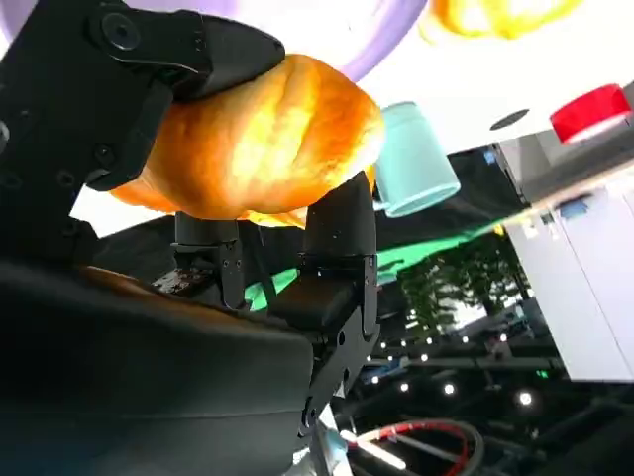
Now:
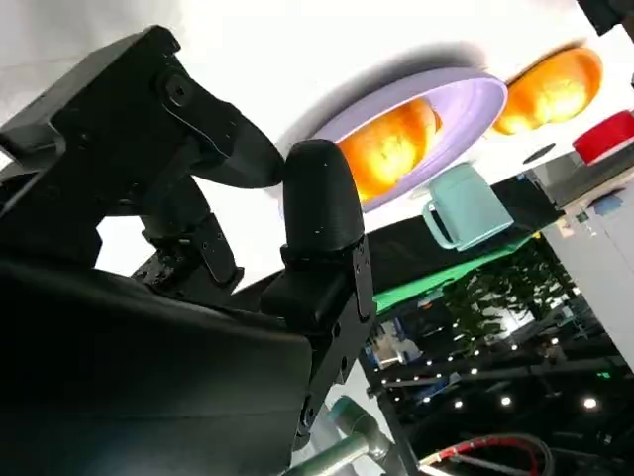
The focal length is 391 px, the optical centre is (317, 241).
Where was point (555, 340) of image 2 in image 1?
[503, 337]
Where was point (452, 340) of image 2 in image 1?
[404, 325]
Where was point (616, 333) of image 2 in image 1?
[560, 336]
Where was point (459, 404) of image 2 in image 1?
[405, 387]
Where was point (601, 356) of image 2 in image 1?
[543, 356]
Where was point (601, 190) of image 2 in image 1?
[570, 193]
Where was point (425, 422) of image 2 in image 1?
[370, 401]
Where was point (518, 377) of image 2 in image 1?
[464, 367]
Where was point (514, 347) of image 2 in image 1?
[464, 339]
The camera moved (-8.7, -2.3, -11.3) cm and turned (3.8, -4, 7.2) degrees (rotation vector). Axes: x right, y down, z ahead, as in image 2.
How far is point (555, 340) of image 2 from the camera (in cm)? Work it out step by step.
Same point in image 1: (503, 337)
Lens distortion: small
With the camera's turn undone = (503, 337) rotated by (-3.8, 4, -7.2) degrees = (554, 342)
Shift in y = 342 - 340 = 2 px, too small to triangulate
Depth by eye: about 411.3 cm
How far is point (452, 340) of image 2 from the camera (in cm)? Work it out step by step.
Same point in image 1: (404, 325)
Lens distortion: small
With the camera's turn undone = (404, 325) rotated by (-3.8, 4, -7.2) degrees = (447, 341)
Shift in x = 447 - 452 = -5 px, too small to triangulate
Depth by eye: about 417.6 cm
